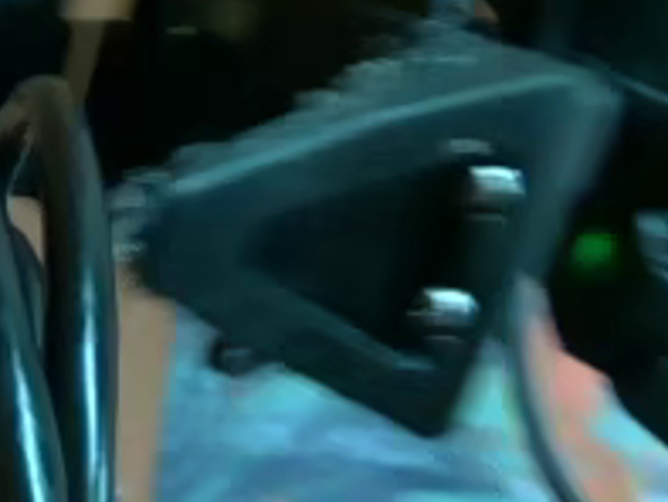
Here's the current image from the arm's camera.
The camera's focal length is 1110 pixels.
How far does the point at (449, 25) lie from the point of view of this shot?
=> 23.7 centimetres
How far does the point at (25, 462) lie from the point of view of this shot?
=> 6.8 centimetres
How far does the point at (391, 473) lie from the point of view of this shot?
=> 112.2 centimetres
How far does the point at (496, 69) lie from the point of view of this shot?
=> 18.4 centimetres
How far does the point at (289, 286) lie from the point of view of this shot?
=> 16.9 centimetres
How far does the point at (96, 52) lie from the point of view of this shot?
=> 26.0 centimetres
